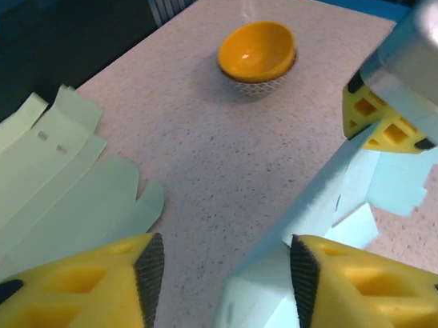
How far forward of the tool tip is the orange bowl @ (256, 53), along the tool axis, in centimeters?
42.6
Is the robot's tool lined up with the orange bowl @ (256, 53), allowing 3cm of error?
no
